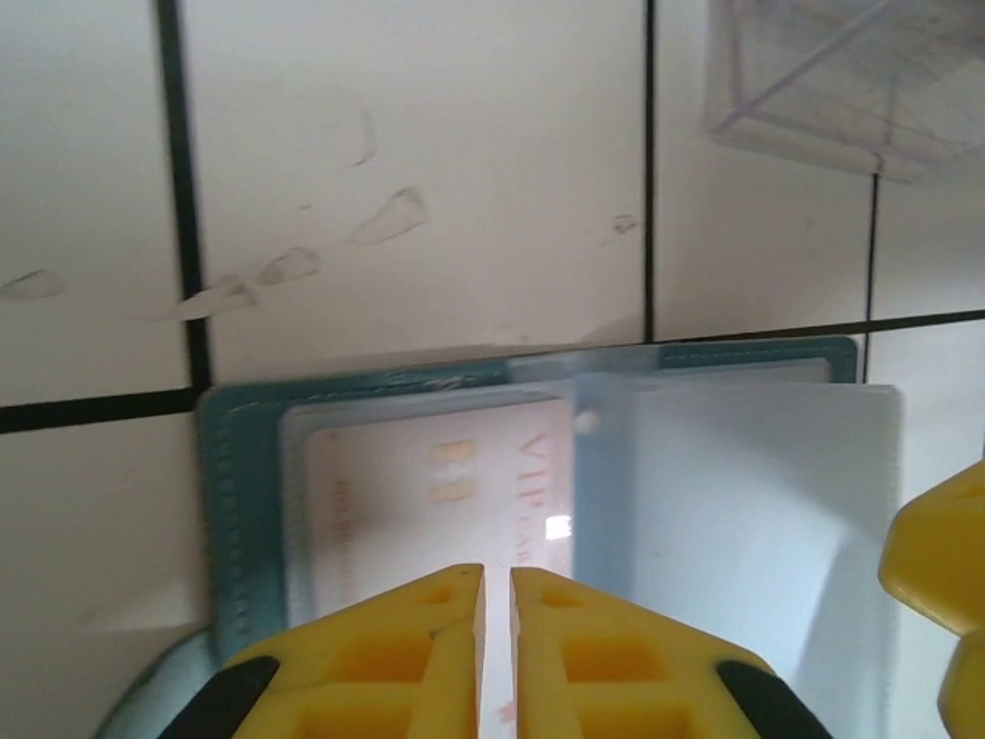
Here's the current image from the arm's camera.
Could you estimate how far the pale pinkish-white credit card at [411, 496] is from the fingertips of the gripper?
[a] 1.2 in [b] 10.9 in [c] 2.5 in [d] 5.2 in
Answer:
a
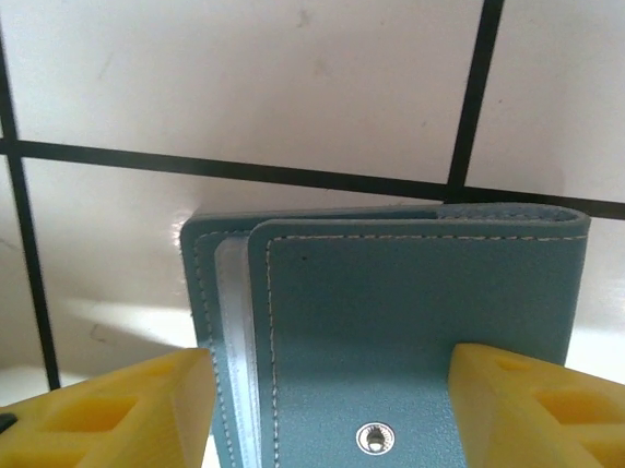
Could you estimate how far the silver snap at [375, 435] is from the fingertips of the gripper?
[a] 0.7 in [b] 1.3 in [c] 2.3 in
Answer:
a
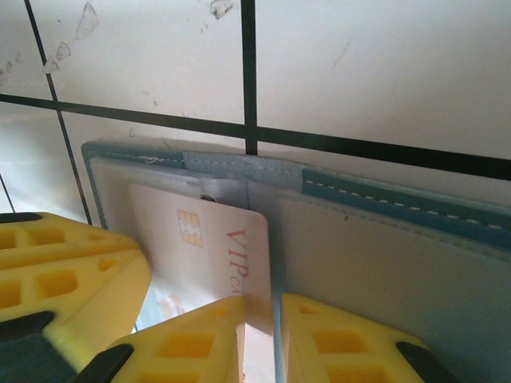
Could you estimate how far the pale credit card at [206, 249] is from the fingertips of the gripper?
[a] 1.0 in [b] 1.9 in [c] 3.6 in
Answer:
a
